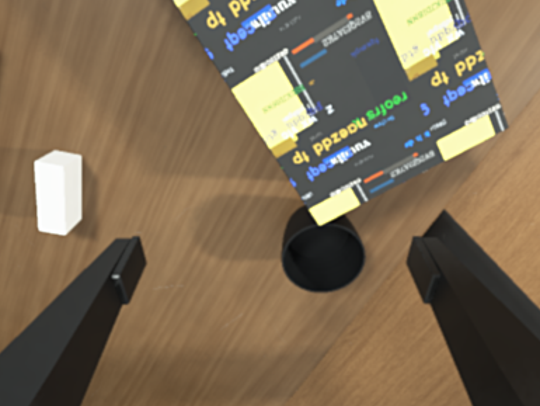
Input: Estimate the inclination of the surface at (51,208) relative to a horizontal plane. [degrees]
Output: About 0°
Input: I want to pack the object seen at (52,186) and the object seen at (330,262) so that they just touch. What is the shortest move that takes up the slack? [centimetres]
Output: About 18 cm
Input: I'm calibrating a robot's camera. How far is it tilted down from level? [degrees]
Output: About 62°
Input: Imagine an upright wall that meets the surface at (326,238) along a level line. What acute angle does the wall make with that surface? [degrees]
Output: About 90°
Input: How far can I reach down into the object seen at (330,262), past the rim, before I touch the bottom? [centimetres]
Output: About 4 cm
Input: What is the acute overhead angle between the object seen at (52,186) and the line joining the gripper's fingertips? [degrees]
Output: About 78°
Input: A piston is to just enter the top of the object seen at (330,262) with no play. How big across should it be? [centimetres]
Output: About 7 cm
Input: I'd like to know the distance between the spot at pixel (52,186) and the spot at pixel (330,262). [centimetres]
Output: About 25 cm
